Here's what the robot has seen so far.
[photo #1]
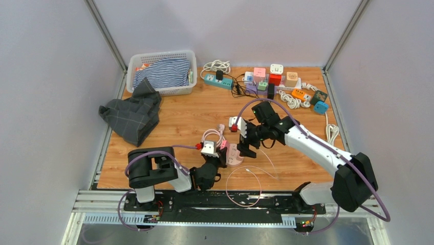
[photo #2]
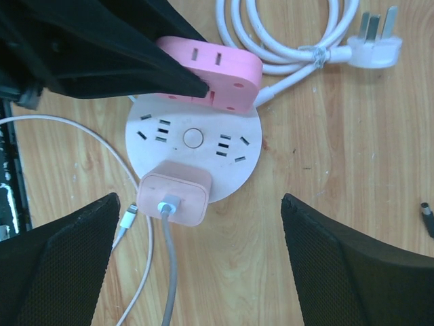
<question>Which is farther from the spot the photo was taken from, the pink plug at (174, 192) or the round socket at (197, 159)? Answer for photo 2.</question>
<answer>The round socket.</answer>
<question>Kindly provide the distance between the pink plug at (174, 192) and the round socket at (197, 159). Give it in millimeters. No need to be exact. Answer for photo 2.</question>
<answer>47 mm.</answer>
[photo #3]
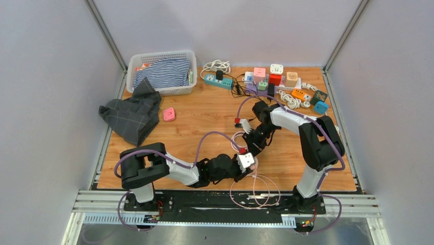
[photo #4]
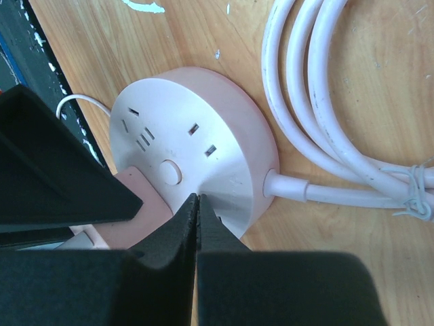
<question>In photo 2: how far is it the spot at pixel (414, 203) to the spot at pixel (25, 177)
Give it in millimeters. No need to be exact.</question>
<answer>334 mm.</answer>
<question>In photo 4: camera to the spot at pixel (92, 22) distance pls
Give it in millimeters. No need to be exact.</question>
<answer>187 mm.</answer>
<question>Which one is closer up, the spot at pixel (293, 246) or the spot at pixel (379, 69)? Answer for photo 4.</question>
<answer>The spot at pixel (379, 69).</answer>
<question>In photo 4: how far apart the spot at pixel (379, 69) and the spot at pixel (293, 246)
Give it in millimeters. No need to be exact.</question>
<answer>103 mm.</answer>
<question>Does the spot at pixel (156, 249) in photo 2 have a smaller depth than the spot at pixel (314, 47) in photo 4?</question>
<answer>Nope.</answer>
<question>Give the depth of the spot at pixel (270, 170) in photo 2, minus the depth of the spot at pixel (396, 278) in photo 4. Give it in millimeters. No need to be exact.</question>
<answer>107 mm.</answer>
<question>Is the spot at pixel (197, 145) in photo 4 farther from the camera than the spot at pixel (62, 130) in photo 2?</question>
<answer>Nope.</answer>
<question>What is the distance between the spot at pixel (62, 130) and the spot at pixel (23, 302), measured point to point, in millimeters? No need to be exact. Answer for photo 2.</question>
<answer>195 mm.</answer>
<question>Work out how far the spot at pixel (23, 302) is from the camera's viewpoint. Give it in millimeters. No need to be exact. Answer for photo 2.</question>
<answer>72 mm.</answer>
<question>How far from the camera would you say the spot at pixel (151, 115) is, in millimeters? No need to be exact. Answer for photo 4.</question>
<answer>145 mm.</answer>
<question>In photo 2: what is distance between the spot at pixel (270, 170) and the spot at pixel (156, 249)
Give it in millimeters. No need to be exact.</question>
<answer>120 mm.</answer>
